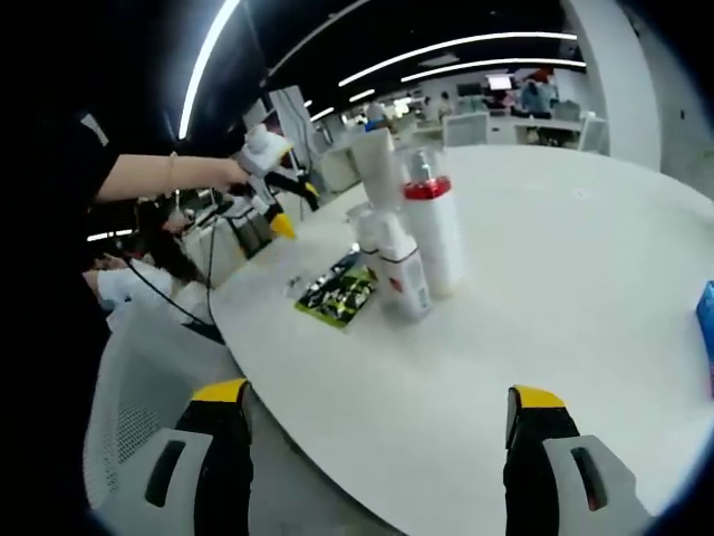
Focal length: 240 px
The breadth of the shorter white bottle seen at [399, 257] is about 37 millimeters.
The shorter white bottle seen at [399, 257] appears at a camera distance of 197 millimeters.
